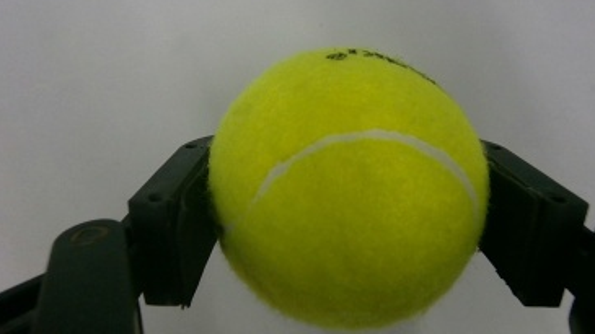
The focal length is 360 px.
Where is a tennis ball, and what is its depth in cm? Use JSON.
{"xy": [349, 165], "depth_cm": 6.3}
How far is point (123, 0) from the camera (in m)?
0.121
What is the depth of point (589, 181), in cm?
13.9
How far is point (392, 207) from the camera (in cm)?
6.3
